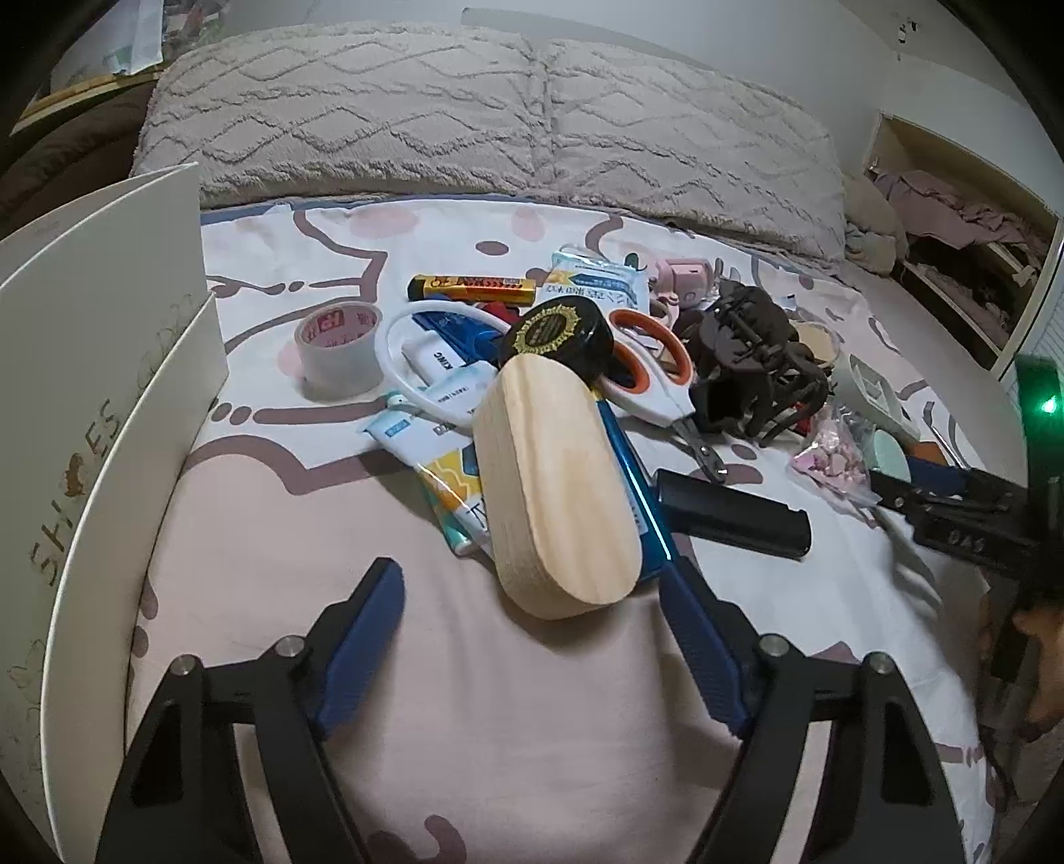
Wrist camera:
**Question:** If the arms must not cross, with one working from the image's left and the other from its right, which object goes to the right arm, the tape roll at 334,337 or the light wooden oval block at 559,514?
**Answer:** the light wooden oval block

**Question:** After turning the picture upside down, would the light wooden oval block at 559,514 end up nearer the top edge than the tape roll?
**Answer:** yes

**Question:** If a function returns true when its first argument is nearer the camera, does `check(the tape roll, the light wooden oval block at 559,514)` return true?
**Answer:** no

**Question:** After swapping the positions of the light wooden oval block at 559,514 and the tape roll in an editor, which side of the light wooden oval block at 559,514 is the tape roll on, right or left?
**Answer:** right

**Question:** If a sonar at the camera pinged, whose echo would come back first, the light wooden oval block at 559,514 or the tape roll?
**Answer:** the light wooden oval block

